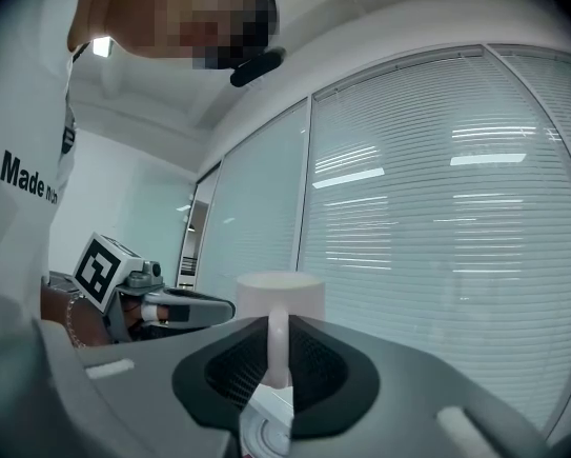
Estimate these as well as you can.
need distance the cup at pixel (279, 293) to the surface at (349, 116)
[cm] 100.1 centimetres
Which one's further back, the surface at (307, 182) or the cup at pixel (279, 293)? the surface at (307, 182)
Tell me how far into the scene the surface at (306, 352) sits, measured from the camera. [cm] 7.7 centimetres
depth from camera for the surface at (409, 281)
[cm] 43.0 centimetres
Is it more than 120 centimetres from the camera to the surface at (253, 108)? yes
